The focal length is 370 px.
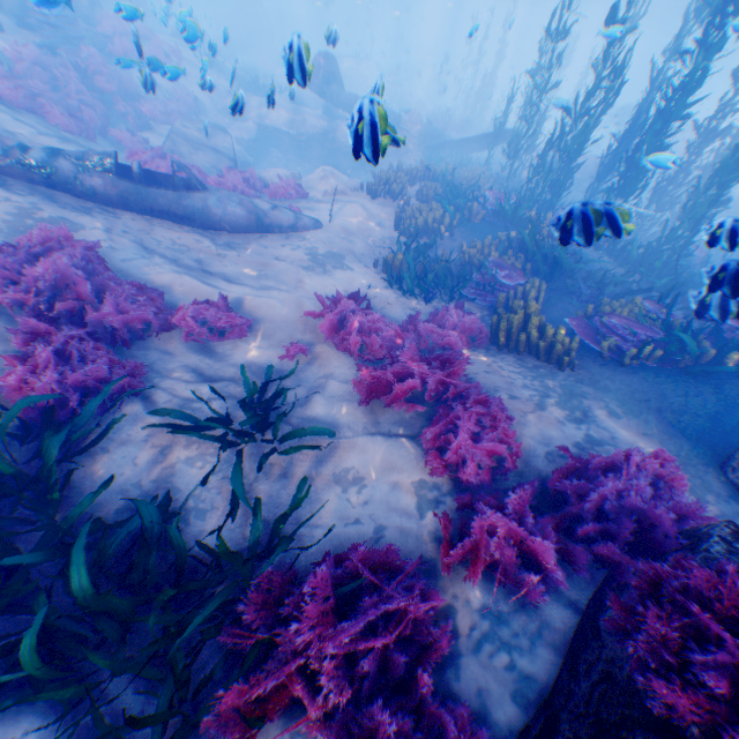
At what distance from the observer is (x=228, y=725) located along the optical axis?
2.54 metres

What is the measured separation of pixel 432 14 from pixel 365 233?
9399 centimetres

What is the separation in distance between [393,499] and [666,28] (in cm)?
6264

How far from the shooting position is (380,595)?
9.71 ft

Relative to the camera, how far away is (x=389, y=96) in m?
32.8

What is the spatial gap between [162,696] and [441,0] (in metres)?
83.5

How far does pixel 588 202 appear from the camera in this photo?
4105 mm

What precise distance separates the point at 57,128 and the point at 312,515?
13323 mm

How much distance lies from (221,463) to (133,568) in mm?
1334

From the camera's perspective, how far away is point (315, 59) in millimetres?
17766

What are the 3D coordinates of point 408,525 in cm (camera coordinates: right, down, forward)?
(40, 162, 381)

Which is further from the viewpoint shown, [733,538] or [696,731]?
[733,538]

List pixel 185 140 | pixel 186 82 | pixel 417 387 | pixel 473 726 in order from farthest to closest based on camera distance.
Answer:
pixel 186 82
pixel 185 140
pixel 417 387
pixel 473 726

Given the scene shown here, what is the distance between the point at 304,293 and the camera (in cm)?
755

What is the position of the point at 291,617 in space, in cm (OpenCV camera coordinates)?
(-60, 190, 283)

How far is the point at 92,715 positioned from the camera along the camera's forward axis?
247cm

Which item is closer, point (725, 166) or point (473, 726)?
point (473, 726)

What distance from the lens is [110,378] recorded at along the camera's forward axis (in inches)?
179

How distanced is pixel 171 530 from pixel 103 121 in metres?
15.6

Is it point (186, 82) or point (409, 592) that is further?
point (186, 82)

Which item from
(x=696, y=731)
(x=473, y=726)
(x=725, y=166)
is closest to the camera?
(x=696, y=731)

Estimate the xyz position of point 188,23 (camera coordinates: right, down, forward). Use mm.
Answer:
(-3718, -7115, 7602)

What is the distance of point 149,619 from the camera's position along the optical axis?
284 cm
